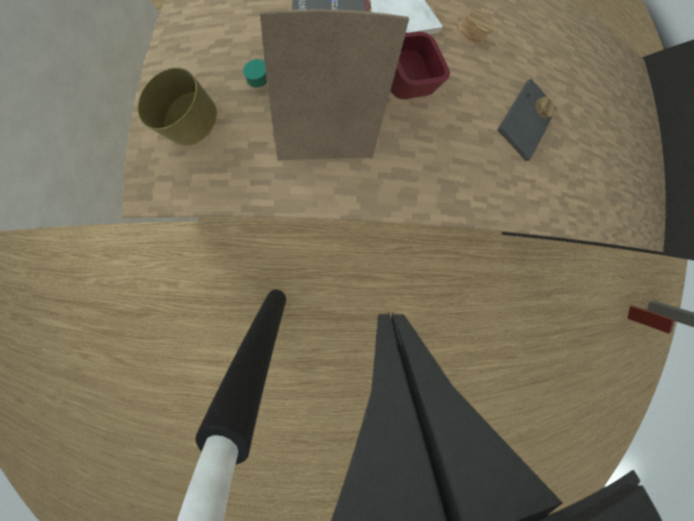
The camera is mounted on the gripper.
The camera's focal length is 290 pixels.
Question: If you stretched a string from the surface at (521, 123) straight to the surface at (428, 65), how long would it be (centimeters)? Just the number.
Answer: 17.2

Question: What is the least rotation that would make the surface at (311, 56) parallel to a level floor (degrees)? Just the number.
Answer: 62

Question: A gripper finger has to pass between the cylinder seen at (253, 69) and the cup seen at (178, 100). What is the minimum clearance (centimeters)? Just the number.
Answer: 5.1

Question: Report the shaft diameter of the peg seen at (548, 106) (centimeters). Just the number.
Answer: 3.5

